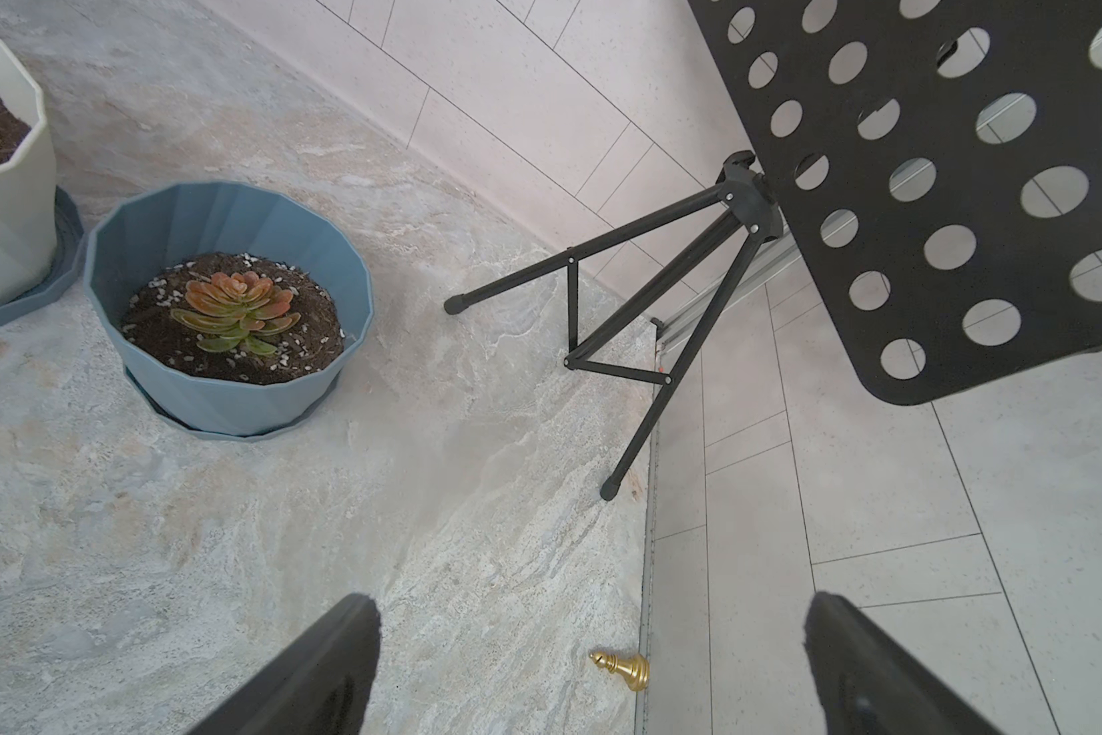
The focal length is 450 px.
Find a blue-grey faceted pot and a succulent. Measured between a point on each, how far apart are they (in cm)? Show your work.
Blue-grey faceted pot: at (179, 221), depth ~ 29.1 cm
Succulent: at (241, 305), depth ~ 29.7 cm
Gap across the image ~ 6.2 cm
Depth gap = 29.7 - 29.1 = 0.6 cm
Total distance = sqrt(gap across the image**2 + depth gap**2) = sqrt(6.2**2 + 0.6**2) = 6.2 cm
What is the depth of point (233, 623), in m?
0.30
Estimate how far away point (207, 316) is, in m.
0.29
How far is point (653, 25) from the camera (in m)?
0.46
